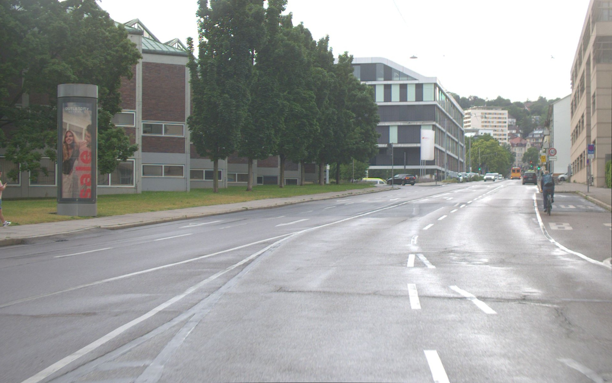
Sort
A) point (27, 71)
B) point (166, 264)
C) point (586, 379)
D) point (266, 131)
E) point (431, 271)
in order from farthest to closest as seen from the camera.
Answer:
point (266, 131) > point (27, 71) > point (166, 264) > point (431, 271) > point (586, 379)

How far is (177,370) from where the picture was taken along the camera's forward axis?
8609mm

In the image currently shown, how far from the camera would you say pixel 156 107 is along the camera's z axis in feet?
245

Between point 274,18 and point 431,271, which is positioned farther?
point 274,18

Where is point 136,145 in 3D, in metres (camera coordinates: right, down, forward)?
(-8.50, -2.15, 55.38)

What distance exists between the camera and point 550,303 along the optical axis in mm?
13219

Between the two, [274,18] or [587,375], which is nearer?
[587,375]

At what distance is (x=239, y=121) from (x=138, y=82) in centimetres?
708

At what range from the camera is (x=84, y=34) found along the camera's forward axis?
53.5 meters

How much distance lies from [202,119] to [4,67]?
22714mm

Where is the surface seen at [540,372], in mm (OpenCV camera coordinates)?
(1846, 1435, 8528)

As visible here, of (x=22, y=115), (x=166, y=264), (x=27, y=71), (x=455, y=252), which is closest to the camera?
(x=166, y=264)

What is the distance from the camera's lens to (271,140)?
79.6 metres

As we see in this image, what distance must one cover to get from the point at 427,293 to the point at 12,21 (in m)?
39.9

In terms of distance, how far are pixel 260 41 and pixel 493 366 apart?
62949 millimetres

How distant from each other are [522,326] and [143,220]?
26.6 m

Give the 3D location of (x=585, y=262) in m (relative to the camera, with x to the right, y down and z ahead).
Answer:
(4.92, 1.30, 19.09)

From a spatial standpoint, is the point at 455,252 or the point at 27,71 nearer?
the point at 455,252

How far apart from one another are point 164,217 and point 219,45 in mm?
34621

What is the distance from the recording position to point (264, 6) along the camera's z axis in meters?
72.0

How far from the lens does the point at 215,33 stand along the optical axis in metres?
71.4

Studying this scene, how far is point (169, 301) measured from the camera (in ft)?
44.0

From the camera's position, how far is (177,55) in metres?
75.6
